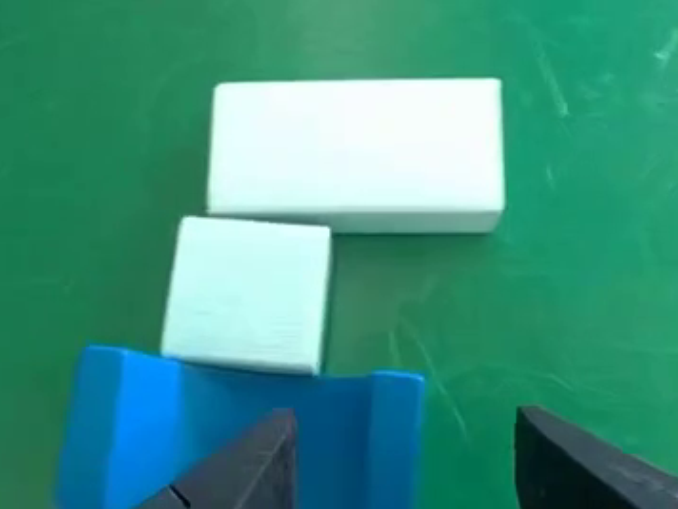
The physical width of the mint brick comes out to 3.3 cm.
The real width of the mint cube is roughly 3.1 cm.
As far as I can tell, the mint cube is 12.4 cm from the camera.
The blue block lies at roughly 12.0 cm from the camera.
Along its longest axis, the mint brick measures 6.2 cm.
